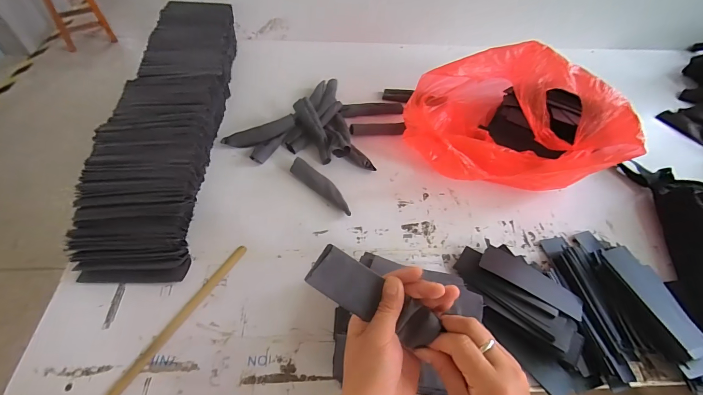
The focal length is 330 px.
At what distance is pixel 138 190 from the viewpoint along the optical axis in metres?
0.490

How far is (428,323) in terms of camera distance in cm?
30.7

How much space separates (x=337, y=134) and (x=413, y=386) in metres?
0.460

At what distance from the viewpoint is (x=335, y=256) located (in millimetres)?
323

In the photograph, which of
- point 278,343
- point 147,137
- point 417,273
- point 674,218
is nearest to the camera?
point 417,273

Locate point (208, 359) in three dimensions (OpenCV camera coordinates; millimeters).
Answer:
(-189, 214, 437)

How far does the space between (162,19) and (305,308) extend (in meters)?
0.748

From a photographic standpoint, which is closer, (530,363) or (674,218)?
(530,363)

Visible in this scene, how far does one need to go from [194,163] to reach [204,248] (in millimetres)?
137

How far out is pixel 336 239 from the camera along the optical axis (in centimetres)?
55.6

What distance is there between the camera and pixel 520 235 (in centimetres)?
58.3

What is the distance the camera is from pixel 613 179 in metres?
0.671

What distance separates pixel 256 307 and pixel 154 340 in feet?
0.448

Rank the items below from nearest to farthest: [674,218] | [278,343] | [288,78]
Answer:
[278,343], [674,218], [288,78]

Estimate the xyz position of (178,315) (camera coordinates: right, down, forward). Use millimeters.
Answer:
(-245, 166, 468)

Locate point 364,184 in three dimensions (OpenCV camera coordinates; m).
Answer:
(0.024, -0.025, 0.633)

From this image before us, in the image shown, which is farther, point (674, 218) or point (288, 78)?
point (288, 78)

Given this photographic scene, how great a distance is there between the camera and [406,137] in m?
0.603

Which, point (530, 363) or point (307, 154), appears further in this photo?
point (307, 154)

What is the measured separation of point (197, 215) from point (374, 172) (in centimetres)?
33.0

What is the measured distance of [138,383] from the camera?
0.413 m

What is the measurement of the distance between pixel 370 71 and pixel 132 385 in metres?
0.776

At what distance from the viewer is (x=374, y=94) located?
78.1 centimetres
